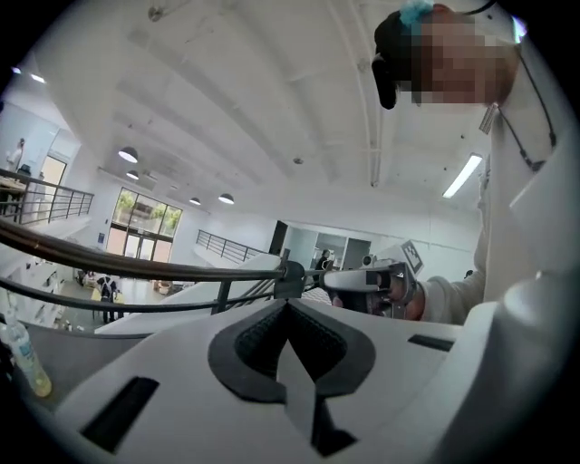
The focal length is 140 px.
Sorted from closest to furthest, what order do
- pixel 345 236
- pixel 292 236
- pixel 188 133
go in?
pixel 188 133
pixel 345 236
pixel 292 236

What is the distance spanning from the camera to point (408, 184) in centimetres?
249.2

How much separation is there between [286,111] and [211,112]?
1787mm

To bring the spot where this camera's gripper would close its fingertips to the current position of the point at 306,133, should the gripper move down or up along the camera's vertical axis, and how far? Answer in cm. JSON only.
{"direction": "up", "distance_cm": 191.4}

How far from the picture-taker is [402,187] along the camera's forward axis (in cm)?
265.5

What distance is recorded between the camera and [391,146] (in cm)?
185.1

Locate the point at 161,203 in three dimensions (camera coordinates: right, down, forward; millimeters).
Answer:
(-5966, -1264, 5158)

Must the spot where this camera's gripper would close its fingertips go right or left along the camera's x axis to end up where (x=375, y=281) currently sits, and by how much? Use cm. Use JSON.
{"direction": "right", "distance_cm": 10.8}

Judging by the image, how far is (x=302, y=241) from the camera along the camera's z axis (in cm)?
530.7

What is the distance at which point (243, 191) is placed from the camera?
213.60 inches

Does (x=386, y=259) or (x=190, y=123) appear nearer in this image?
(x=386, y=259)

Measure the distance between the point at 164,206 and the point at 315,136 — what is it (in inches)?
279.62

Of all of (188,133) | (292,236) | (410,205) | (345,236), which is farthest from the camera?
(292,236)

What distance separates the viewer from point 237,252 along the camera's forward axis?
16.374 feet

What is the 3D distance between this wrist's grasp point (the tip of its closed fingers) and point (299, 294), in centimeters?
114.3

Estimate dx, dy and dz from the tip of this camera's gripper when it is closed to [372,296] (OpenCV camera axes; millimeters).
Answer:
(115, 42, 54)

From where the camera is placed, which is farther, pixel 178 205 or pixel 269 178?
pixel 178 205

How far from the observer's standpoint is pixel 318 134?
7.883 ft

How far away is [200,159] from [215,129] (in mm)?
1689

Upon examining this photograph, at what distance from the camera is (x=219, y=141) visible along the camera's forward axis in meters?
3.21

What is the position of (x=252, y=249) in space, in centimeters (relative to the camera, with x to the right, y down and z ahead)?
(-118.7, 70.4, 469.9)

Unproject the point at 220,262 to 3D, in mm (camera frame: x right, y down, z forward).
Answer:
(-2675, 1339, 5201)

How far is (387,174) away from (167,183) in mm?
7859

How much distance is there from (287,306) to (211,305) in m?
0.87

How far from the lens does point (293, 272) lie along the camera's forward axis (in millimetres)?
1099

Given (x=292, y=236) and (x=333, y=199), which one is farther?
(x=292, y=236)

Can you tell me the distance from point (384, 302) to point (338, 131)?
2933mm
